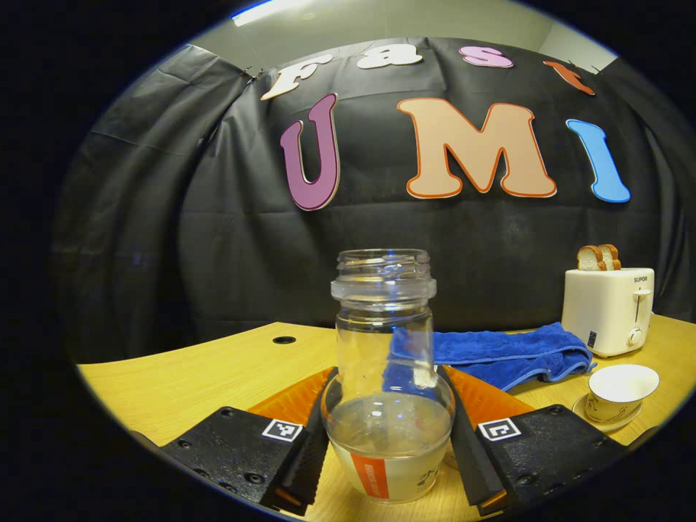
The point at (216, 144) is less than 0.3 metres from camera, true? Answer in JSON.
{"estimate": false}

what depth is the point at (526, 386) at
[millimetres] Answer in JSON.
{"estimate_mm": 191}

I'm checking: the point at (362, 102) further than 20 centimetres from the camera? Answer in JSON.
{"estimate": true}

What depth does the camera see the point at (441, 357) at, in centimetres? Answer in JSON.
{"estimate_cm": 30.9}

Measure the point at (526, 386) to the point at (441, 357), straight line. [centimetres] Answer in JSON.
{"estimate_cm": 14.6}

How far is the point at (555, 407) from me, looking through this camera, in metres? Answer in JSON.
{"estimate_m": 0.047}

